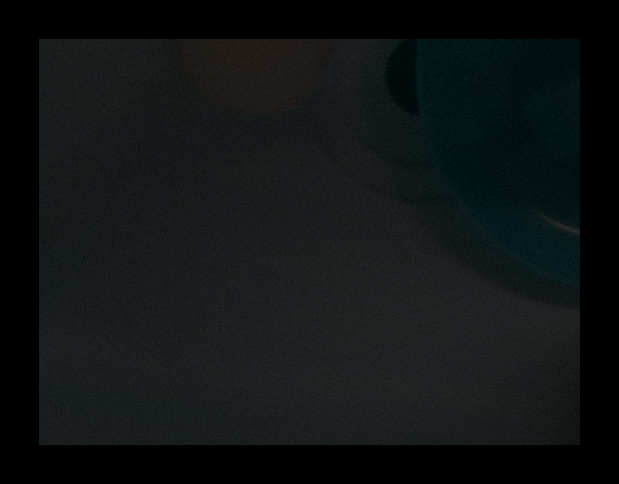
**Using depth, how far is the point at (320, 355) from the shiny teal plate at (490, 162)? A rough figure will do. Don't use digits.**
six centimetres

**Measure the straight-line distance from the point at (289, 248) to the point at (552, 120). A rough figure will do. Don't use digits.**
seven centimetres

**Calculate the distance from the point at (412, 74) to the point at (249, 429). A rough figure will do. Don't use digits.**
nine centimetres

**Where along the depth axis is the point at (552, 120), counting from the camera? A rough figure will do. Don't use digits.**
sixteen centimetres

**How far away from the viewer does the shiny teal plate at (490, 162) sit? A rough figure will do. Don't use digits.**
nineteen centimetres

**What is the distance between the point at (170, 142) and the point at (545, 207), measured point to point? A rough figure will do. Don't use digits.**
nine centimetres

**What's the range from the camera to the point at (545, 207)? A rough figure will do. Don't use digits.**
nineteen centimetres

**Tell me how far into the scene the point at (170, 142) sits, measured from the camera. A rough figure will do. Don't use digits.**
nineteen centimetres

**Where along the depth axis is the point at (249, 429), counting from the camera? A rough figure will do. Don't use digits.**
seventeen centimetres

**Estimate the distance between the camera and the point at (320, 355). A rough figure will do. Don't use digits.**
nineteen centimetres

